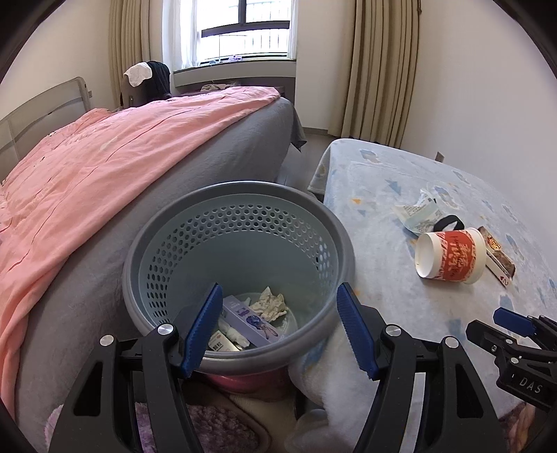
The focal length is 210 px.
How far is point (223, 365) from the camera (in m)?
0.136
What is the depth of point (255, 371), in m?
0.141
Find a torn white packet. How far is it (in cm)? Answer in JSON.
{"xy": [416, 212], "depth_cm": 26.5}
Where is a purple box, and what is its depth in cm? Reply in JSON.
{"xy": [249, 322], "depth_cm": 37.4}
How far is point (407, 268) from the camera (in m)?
0.227
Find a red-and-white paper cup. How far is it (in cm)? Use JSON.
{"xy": [451, 255], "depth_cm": 17.8}
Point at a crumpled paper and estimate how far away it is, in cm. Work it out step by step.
Position in the image: (269, 303)
Opposite edges: (260, 295), (282, 316)
Size in pixels = sqrt((282 - 260)**2 + (316 - 295)**2) = 30 px
Real size ~ 6.3 cm
Distance from the camera = focal length * real size / size in pixels = 210 * 6.3 / 30 = 44.1 cm
